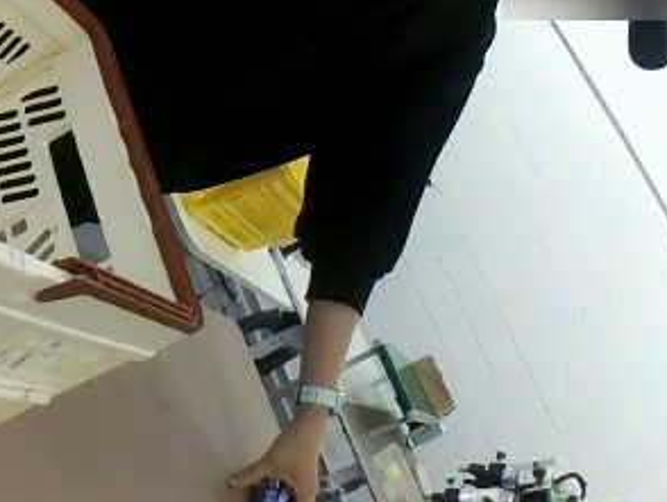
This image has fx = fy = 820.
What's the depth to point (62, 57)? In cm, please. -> approximately 56.1 centimetres
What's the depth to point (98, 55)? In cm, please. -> approximately 55.1 centimetres
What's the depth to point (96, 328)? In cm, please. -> approximately 42.9 centimetres
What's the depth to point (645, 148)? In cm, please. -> approximately 399.0 centimetres
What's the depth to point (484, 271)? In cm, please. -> approximately 419.6 centimetres
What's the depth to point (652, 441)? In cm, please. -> approximately 394.5 centimetres
